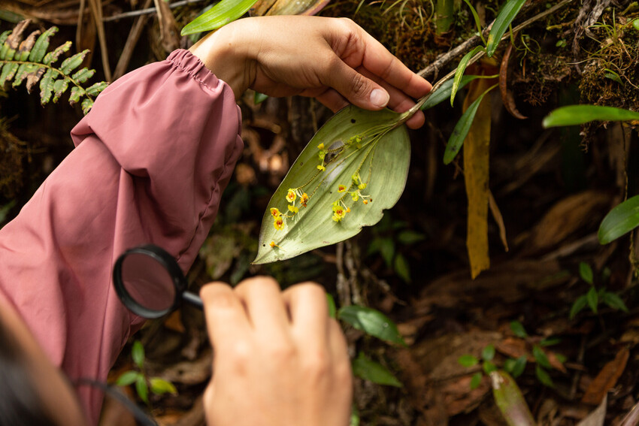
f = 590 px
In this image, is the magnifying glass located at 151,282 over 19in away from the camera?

no

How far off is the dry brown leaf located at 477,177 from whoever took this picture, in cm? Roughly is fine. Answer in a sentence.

Looking through the camera, the dry brown leaf located at 477,177 is about 51cm away.

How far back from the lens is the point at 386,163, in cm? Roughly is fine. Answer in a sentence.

In camera coordinates, the point at 386,163 has a depth of 47cm.

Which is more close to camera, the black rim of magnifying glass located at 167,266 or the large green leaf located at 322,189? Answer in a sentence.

In the comparison between the black rim of magnifying glass located at 167,266 and the large green leaf located at 322,189, the closer to the camera is the black rim of magnifying glass.

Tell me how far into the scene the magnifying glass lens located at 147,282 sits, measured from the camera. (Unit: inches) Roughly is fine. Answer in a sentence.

Seen from the camera, the magnifying glass lens located at 147,282 lies at a depth of 13in.

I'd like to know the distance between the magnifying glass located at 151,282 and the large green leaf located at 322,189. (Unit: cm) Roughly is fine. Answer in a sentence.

The magnifying glass located at 151,282 and the large green leaf located at 322,189 are 18cm apart.

